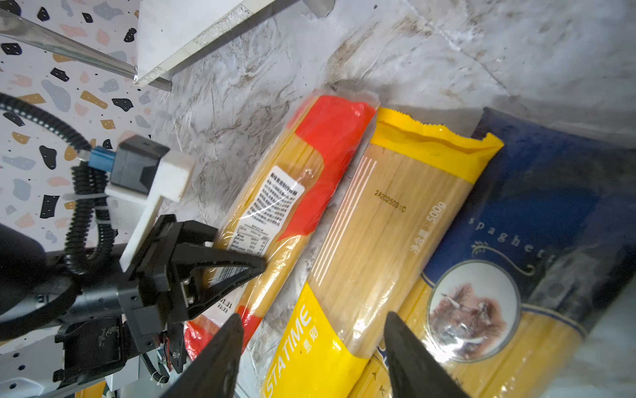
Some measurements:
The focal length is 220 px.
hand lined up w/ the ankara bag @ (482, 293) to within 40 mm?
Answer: No.
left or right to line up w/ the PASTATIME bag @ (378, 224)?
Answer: right
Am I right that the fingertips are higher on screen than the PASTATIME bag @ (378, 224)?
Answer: No.
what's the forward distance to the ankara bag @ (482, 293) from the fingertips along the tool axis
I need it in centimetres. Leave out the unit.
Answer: 2.2
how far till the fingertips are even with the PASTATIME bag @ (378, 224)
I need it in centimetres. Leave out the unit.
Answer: 6.9
